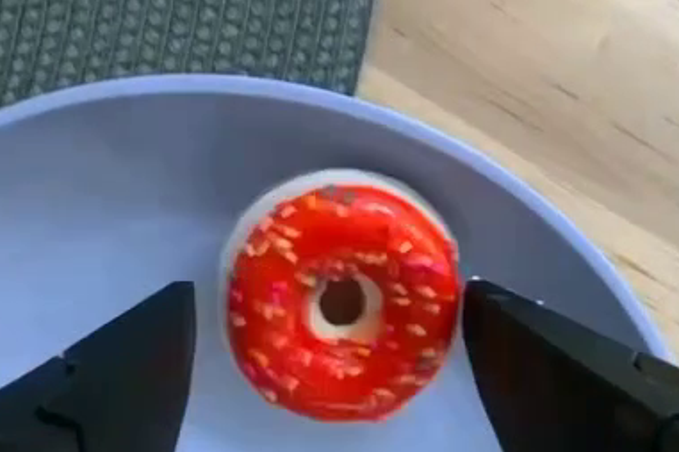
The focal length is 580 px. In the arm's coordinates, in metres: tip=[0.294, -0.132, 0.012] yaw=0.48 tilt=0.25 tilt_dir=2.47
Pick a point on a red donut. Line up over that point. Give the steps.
Red donut: pixel (343, 298)
Where the gripper would land: (333, 303)
Gap right in the image ~ 0.001 m
Gap up in the image ~ 0.003 m
Image right, in the arm's axes = (cos(yaw), sin(yaw)) = (cos(0.48), sin(0.48)) = (0.887, 0.462)
Image up, in the arm's axes = (-sin(yaw), cos(yaw)) = (-0.462, 0.887)
Move = gap right * image right + gap up * image up = 0.001 * (0.887, 0.462) + 0.003 * (-0.462, 0.887) = (0.000, 0.003) m
Goal = tip + move = (0.294, -0.132) + (0.000, 0.003) = (0.294, -0.129) m
Distance to move = sqrt(0.000**2 + 0.003**2) = 0.003 m
Lined up before the move (within 0.02 m)? 0.003 < 0.02, so yes
